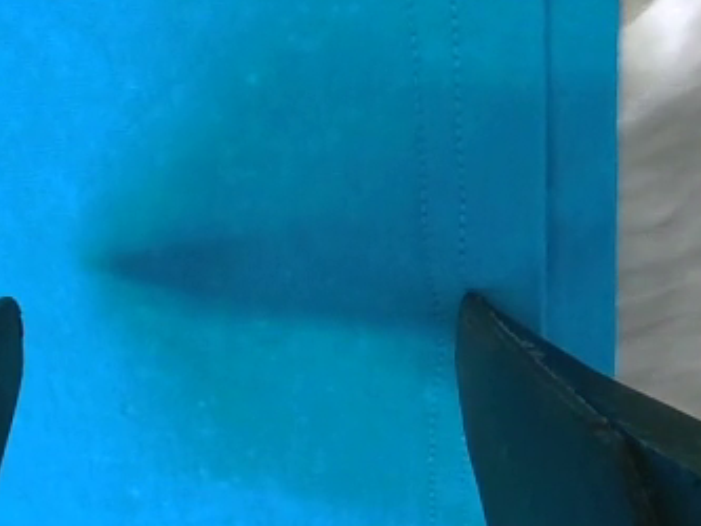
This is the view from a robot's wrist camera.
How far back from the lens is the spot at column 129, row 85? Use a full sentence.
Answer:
The depth at the spot at column 129, row 85 is 5.7 in.
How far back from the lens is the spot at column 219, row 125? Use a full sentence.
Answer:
The depth at the spot at column 219, row 125 is 5.7 in.
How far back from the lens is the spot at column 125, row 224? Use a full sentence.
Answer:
The depth at the spot at column 125, row 224 is 6.2 in.
